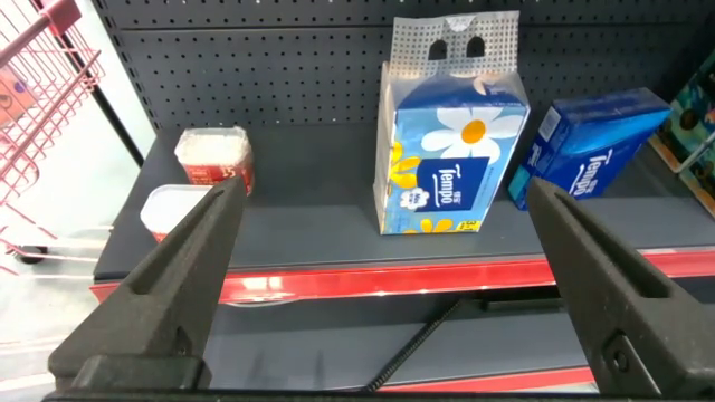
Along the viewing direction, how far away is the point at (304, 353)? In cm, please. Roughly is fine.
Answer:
I'd estimate 79 cm.
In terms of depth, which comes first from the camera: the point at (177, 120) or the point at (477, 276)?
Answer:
The point at (477, 276) is nearer.
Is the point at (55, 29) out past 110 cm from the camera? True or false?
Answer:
false
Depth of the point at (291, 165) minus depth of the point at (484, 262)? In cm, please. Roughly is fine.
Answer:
11 cm behind.
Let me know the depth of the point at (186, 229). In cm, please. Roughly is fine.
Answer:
9 cm, roughly.
